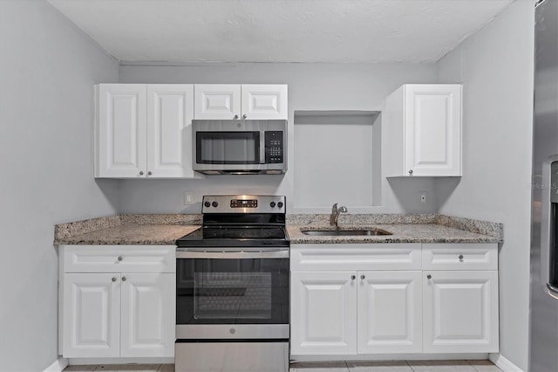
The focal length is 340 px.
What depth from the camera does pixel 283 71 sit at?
2945 mm

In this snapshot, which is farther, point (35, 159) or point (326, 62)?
point (326, 62)

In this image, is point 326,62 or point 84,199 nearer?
point 84,199

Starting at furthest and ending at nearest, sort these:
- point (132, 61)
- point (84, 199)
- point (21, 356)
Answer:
point (132, 61) > point (84, 199) > point (21, 356)

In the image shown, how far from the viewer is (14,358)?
5.87 ft

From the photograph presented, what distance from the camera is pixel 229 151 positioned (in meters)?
2.53

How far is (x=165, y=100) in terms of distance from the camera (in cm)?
258

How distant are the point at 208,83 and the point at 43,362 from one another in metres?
2.29

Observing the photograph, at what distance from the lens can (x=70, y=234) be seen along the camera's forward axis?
7.27 feet

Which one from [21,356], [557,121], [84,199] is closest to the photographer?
[557,121]

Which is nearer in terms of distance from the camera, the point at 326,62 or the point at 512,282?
the point at 512,282

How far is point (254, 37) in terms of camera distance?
2.47m

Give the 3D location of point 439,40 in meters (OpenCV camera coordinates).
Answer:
(1.20, -1.08, 2.54)

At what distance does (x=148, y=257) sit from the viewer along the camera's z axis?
2.20 m

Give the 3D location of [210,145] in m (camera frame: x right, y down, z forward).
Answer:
(-0.51, -0.30, 2.52)

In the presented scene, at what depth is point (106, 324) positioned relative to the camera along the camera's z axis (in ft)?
7.11

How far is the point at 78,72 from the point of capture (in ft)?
7.80

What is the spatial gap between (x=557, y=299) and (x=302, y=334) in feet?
5.15

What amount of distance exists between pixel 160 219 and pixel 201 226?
38cm

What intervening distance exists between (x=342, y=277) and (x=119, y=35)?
229 cm

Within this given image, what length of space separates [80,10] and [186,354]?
2.24 m

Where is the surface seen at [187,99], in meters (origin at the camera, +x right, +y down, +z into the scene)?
(-0.69, -0.65, 2.59)

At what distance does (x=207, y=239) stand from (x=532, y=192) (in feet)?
5.57
